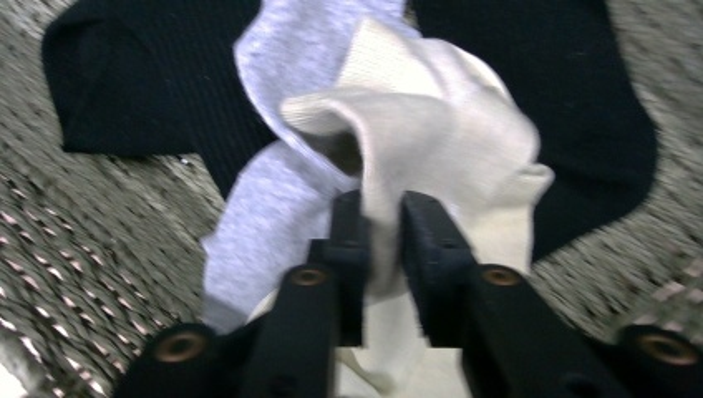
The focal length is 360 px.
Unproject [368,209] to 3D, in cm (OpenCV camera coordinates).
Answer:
(0.4, 0.3, 9.0)

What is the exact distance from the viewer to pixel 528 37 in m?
0.140

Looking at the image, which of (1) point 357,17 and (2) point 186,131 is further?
(2) point 186,131

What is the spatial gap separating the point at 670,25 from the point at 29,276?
10.30 inches

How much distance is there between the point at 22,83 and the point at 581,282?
0.270 m

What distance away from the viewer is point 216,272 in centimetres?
13.5

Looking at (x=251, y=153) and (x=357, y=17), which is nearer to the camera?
(x=357, y=17)

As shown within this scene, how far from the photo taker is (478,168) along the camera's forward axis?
107 mm

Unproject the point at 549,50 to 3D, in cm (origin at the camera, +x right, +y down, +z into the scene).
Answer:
(7.7, -5.8, 14.0)

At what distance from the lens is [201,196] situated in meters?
0.167

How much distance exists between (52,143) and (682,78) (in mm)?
277

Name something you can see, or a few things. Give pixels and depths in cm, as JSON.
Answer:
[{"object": "cream white sock", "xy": [431, 141], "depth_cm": 9.5}]

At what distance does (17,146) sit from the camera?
0.172 meters

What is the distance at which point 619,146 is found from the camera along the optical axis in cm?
14.0

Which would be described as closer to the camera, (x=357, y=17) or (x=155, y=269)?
(x=357, y=17)

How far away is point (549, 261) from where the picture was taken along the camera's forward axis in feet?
0.509

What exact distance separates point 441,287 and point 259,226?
0.077 metres

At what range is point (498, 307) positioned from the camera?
0.062m
